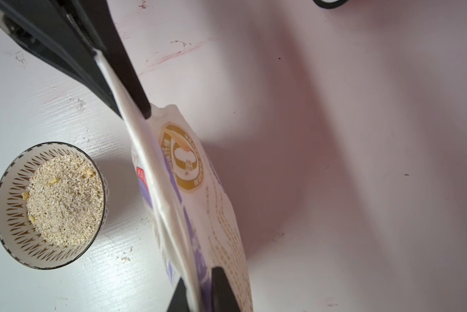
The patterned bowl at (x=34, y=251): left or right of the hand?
left
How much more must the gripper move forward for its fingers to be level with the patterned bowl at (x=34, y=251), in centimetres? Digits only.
10.5
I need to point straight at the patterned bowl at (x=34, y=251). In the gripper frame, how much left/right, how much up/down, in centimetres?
left 16.8, down 10.6
